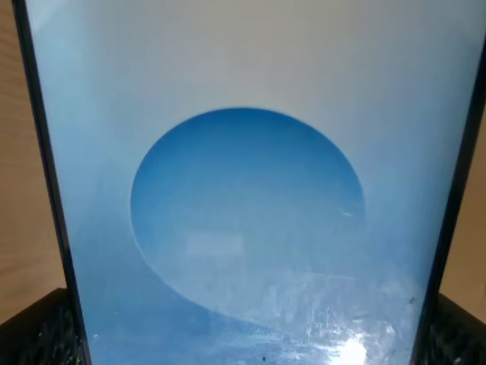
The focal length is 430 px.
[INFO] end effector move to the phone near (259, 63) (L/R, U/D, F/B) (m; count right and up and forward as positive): 0.002, 0.057, -0.004
